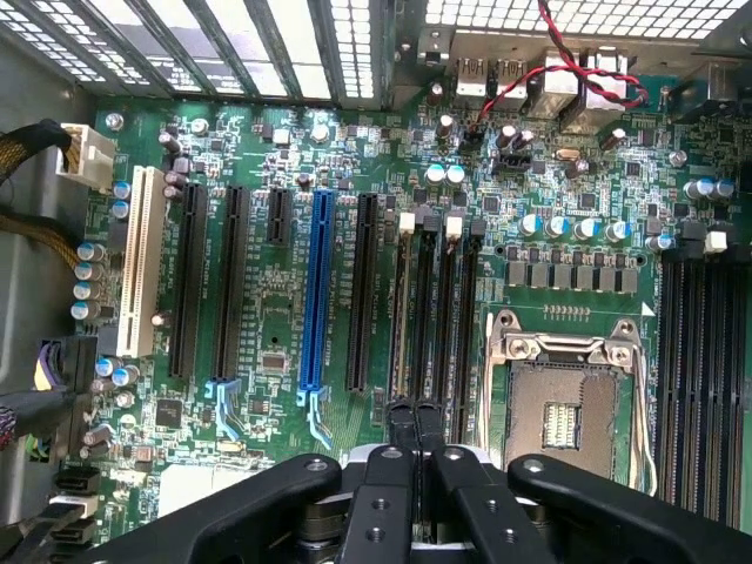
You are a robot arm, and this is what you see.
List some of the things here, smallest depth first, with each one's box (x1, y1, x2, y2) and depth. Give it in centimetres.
white plastic power connector: [705, 230, 727, 254]; 19.7 cm
black expansion slot: [450, 219, 485, 444]; 19.8 cm
white plastic power connector: [445, 216, 463, 241]; 19.9 cm
white plastic power connector: [398, 213, 415, 235]; 20.0 cm
white expansion slot: [116, 166, 166, 357]; 20.5 cm
blue expansion slot: [297, 189, 336, 448]; 20.5 cm
white plastic power connector: [56, 123, 116, 194]; 20.6 cm
white plastic power connector: [49, 495, 99, 518]; 20.8 cm
black expansion slot: [212, 186, 250, 382]; 21.0 cm
black expansion slot: [345, 194, 378, 392]; 21.1 cm
black memory slot: [719, 266, 748, 529]; 21.1 cm
black expansion slot: [169, 183, 208, 378]; 21.1 cm
black expansion slot: [431, 239, 459, 405]; 21.3 cm
black expansion slot: [267, 188, 294, 246]; 21.3 cm
black expansion slot: [656, 240, 750, 528]; 21.3 cm
black expansion slot: [388, 233, 412, 397]; 21.3 cm
black expansion slot: [410, 216, 441, 400]; 21.4 cm
green computer motherboard: [86, 78, 752, 542]; 21.8 cm

